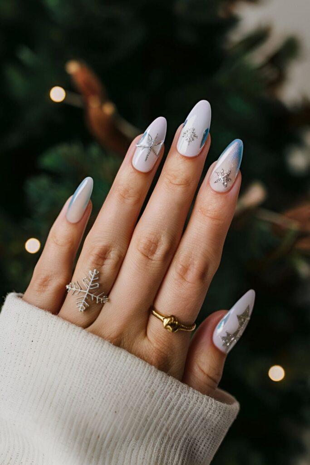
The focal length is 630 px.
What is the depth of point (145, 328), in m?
0.235
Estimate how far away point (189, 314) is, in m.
0.233
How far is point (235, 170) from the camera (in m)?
0.226
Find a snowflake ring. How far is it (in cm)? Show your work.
Pixel: (87, 290)
Edges: (76, 306), (98, 271)
Size in the image = sqrt((98 - 76)^2 + (306 - 271)^2) = 41 px
Physical size: about 1.5 cm
Depth = focal length * physical size / size in the image = 630 * 1.5 / 41 = 23.0 cm
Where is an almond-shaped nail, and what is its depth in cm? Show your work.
Pixel: (234, 323)
Edges: (218, 348), (253, 290)
Size in the image = sqrt((253 - 218)^2 + (348 - 290)^2) = 68 px
Physical size: about 2.6 cm
Depth = focal length * physical size / size in the image = 630 * 2.6 / 68 = 24.1 cm
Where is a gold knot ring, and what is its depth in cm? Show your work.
Pixel: (172, 322)
Edges: (151, 312), (193, 330)
Size in the image = sqrt((193 - 151)^2 + (330 - 312)^2) = 46 px
Physical size: about 1.7 cm
Depth = focal length * physical size / size in the image = 630 * 1.7 / 46 = 23.3 cm
